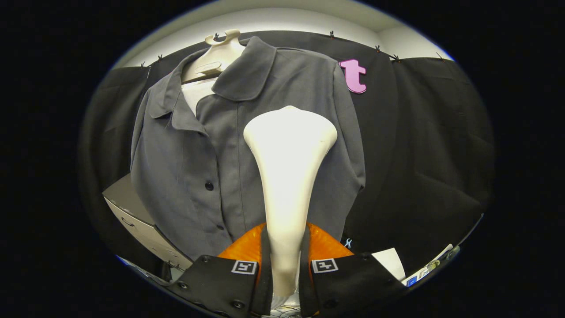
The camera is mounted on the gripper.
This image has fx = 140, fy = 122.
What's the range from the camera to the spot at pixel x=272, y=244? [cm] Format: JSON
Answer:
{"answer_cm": 9.9}
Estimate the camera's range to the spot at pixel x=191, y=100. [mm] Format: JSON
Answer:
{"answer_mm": 159}
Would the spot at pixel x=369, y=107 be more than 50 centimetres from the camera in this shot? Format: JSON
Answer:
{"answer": true}
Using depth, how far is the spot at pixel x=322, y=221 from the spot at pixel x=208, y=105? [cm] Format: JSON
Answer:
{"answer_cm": 26.6}
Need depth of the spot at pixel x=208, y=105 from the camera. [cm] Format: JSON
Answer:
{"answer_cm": 15.9}
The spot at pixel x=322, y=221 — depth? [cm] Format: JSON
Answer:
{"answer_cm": 21.1}
